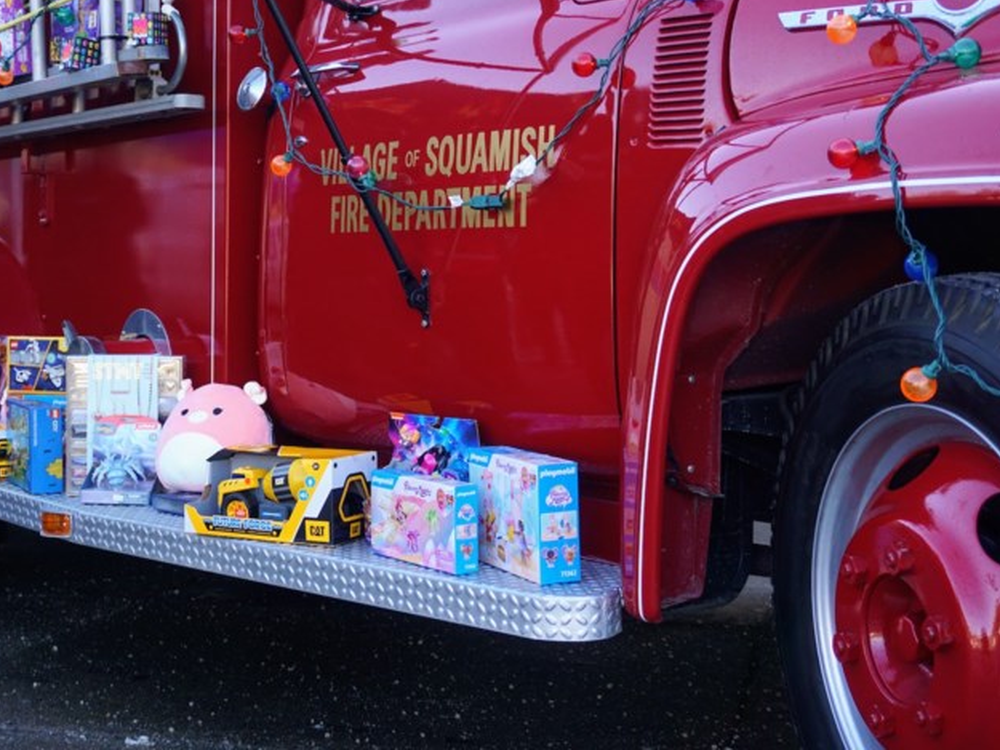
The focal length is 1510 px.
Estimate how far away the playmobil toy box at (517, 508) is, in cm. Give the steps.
Edges: (525, 450), (525, 580)
Physical span ≈ 24.2 cm
Apparent span = 580 − 450 = 130 px
Depth = focal length × physical span / apparent span = 1510 × 24.2 / 130 = 281.1 cm
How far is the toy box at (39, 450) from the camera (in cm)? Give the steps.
Edges: (36, 395), (36, 495)
Physical span ≈ 25.6 cm
Apparent span = 495 − 395 = 100 px
Depth = focal length × physical span / apparent span = 1510 × 25.6 / 100 = 386.6 cm
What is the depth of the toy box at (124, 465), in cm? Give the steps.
Edges: (119, 414), (119, 505)
Physical span ≈ 22.8 cm
Apparent span = 505 − 414 = 91 px
Depth = focal length × physical span / apparent span = 1510 × 22.8 / 91 = 378.3 cm
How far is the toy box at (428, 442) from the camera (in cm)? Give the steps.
Edges: (389, 439), (480, 439)
Physical span ≈ 19.0 cm
Apparent span = 480 − 389 = 91 px
Depth = focal length × physical span / apparent span = 1510 × 19.0 / 91 = 315.3 cm
